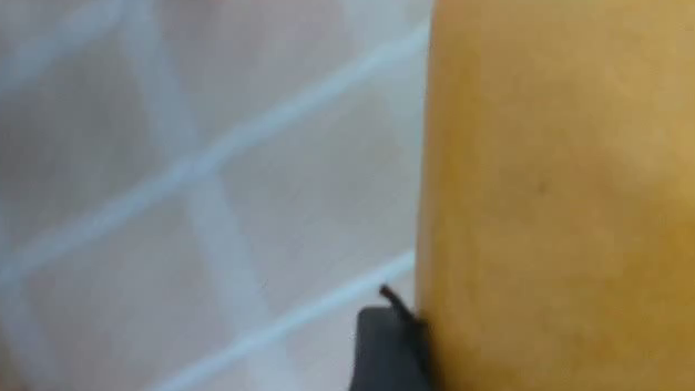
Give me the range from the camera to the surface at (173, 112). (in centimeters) 23.6 cm
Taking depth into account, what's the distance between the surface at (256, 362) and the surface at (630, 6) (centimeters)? 15.8 cm
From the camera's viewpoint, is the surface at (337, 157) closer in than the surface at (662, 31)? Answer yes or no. No
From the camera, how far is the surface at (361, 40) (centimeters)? 22.4 cm
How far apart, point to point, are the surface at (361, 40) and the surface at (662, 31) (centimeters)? 13.8 cm
